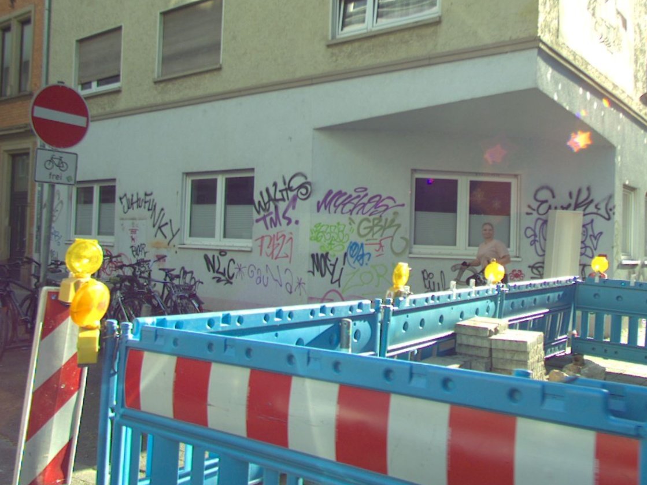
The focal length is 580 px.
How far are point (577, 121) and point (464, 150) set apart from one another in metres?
1.69

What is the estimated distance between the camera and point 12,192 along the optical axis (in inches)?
584

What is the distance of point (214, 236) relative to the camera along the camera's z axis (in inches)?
410

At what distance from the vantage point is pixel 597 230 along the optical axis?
949 centimetres

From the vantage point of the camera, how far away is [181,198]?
10745mm

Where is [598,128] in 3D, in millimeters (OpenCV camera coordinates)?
(4140, -1672, 8686)

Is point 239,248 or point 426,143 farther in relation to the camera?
point 239,248

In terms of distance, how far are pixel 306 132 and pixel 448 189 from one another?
6.57m

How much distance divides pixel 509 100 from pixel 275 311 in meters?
4.67

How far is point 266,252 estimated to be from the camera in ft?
31.0

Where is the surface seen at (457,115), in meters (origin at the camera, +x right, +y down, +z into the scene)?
(1.92, -1.78, 8.28)

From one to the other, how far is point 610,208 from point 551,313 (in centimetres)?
354

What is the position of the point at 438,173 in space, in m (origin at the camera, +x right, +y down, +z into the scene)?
(1.85, -1.07, 9.28)

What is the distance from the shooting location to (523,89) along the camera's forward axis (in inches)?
281

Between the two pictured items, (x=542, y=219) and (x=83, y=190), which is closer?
(x=542, y=219)

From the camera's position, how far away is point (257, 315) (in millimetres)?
9504

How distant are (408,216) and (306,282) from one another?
6.19 feet

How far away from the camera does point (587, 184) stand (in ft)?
31.1

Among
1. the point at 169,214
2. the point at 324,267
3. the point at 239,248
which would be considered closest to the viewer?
the point at 324,267

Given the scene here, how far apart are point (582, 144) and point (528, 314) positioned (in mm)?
4386

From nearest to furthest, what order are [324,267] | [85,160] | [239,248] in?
[324,267] < [239,248] < [85,160]

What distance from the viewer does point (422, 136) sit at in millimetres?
9181

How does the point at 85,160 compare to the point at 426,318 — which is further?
the point at 85,160
